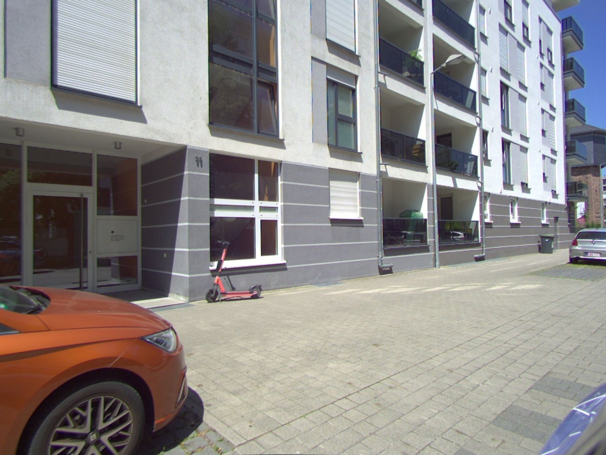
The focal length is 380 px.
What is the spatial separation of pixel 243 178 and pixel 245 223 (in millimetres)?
1305

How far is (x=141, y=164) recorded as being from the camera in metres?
9.25

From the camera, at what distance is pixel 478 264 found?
595 inches

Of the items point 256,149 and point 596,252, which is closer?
point 256,149

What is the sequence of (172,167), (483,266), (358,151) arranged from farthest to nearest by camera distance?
(483,266), (358,151), (172,167)

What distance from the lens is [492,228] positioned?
17954 mm

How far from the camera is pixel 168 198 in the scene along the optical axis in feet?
26.6

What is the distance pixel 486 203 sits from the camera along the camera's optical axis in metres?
17.7

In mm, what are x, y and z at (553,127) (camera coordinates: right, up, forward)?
(16500, 6340, 25656)

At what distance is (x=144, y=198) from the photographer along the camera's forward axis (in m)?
9.11

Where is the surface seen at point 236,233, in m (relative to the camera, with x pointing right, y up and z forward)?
(-1.90, -0.16, 10.58)

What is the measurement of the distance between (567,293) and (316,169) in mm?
6348

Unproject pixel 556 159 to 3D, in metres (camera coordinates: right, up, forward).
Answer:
(16.91, 4.41, 26.02)

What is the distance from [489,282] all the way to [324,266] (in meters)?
4.33

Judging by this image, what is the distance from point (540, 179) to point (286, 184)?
2002cm

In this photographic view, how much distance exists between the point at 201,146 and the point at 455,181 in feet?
37.3

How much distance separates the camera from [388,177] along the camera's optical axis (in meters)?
12.7

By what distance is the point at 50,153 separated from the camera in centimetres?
878

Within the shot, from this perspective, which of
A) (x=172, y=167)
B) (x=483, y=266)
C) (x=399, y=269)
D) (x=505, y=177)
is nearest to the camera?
(x=172, y=167)

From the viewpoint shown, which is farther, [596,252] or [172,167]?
[596,252]

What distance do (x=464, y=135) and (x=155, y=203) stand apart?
14.6m

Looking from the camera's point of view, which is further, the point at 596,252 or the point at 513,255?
the point at 513,255

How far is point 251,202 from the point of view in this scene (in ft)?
28.3
